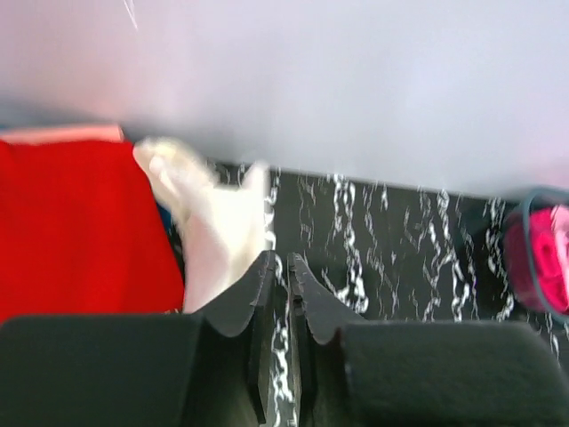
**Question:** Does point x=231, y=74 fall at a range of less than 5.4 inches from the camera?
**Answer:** No

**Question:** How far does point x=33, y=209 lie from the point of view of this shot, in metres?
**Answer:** 0.309 metres, roughly.

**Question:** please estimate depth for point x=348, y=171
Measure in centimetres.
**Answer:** That's 55.7 centimetres.

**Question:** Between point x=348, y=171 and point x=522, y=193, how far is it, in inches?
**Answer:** 15.3 inches

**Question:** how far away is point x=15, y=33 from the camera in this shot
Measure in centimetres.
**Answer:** That's 27.0 centimetres.

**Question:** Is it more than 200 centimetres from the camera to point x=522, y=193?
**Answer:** No

